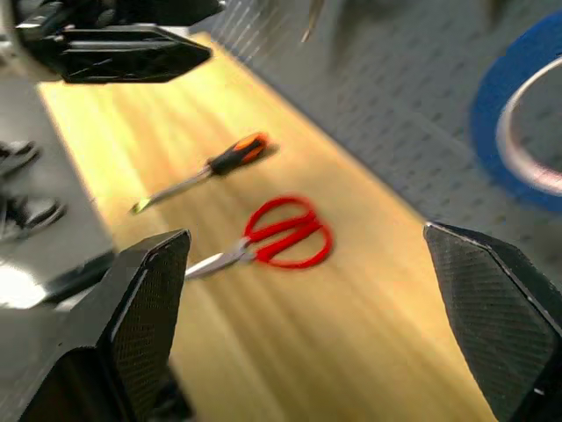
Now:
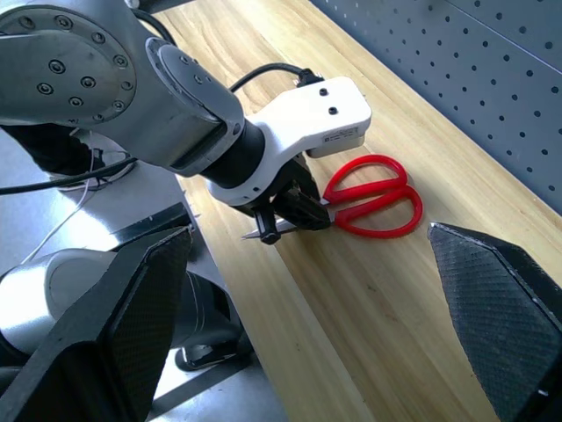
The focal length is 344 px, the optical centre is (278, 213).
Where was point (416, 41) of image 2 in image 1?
[322, 93]
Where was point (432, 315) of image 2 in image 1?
[345, 334]
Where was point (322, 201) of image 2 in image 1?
[245, 238]
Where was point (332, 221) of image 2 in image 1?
[254, 256]
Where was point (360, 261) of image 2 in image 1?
[280, 291]
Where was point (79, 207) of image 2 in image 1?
out of view
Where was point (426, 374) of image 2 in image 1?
[341, 389]
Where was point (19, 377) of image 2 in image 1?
on the gripper
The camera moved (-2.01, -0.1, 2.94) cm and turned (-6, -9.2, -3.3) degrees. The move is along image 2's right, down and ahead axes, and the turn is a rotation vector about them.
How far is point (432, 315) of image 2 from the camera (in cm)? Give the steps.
Match in image 1: (345, 334)
Lens distortion: small
Without the rotation = (345, 334) rotated by (6, 9.2, 3.3) degrees = (395, 304)
Shift in x = 395 - 432 = -37 px
Pixels from centre = 395 - 278 = 117 px
Depth = (focal length · move right - pixels from centre · move ahead) / shift = (344 · (-2.01) - 117 · 2.94) / (-37) = (-691.44 - 343.98) / (-37) = -1035.42 / (-37) = 28.0 cm
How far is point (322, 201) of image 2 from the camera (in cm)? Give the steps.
Match in image 1: (245, 238)
Lens distortion: small
Without the rotation = (245, 238) rotated by (6, 9.2, 3.3) degrees = (300, 202)
Shift in x = 300 - 322 = -22 px
Pixels from centre = 300 - 278 = 22 px
Depth = (focal length · move right - pixels from centre · move ahead) / shift = (344 · (-2.01) - 22 · 2.94) / (-22) = (-691.44 - 64.68) / (-22) = -756.12 / (-22) = 34.4 cm
